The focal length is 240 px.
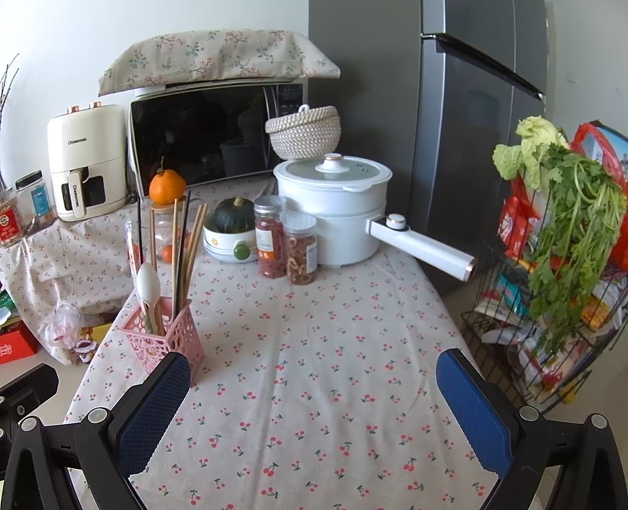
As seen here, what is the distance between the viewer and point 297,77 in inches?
25.05

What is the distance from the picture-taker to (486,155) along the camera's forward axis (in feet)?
2.417

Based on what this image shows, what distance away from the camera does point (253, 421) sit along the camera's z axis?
1.006 ft

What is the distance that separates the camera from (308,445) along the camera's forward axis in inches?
11.07

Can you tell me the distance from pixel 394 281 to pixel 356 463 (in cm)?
36.0

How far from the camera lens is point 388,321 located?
0.460 metres

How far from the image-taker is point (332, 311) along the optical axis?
48.1 cm

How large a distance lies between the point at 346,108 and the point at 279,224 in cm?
55.4

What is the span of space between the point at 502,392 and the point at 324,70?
772 mm

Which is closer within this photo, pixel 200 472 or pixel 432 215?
pixel 200 472

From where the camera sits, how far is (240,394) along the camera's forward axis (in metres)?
0.341

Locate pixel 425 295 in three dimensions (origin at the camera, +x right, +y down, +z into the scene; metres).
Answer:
(0.203, 0.059, 0.511)

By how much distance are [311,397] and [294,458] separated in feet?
0.284

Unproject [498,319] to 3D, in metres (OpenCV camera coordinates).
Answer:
(0.369, 0.111, 0.497)

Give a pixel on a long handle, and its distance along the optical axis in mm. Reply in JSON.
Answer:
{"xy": [422, 245], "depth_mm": 465}

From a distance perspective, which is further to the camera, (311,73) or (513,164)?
(311,73)

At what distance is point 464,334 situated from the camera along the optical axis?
23.42 inches

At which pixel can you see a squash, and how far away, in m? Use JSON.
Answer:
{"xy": [233, 215], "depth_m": 0.574}

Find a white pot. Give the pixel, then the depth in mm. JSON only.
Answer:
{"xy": [333, 208], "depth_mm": 502}

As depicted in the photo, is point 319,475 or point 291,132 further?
point 291,132
